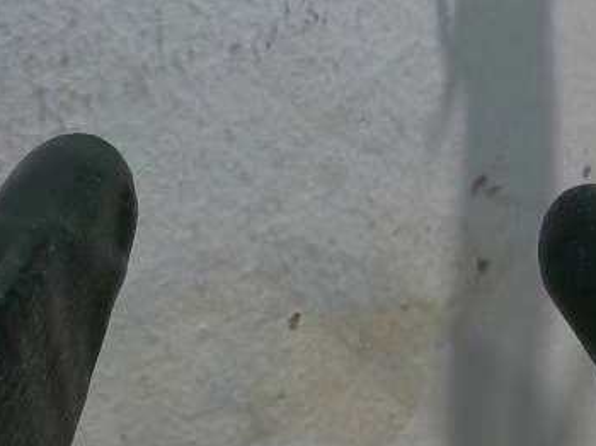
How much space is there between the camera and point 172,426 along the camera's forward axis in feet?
0.518

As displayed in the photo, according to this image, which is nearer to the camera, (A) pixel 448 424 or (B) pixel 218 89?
(B) pixel 218 89

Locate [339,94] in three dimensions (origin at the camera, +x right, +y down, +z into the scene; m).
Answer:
(0.009, -0.029, 0.155)

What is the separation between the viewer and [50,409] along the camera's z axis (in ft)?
0.246

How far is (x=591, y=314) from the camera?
94 millimetres

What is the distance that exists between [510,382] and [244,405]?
0.322 ft

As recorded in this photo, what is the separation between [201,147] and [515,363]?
135mm

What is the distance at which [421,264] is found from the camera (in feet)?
0.613

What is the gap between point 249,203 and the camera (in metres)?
0.151

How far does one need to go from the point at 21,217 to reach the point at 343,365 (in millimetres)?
118

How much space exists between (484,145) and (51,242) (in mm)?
138

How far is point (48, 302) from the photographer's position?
71 millimetres

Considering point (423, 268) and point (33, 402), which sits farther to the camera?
point (423, 268)

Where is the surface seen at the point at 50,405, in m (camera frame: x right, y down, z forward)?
(-0.026, 0.019, 0.075)

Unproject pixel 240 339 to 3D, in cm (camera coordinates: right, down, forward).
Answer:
(-1.3, 2.6, 16.1)

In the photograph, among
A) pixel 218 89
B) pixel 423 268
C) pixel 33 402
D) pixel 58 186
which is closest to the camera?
pixel 33 402

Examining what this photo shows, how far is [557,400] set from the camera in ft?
0.794

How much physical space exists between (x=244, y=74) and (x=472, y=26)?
6.6 centimetres

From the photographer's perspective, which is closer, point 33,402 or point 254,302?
point 33,402

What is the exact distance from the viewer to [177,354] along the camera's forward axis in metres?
0.153

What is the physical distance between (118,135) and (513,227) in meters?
0.123

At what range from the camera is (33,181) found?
95 mm

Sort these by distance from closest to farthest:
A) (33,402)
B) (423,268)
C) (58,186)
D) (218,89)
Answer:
1. (33,402)
2. (58,186)
3. (218,89)
4. (423,268)
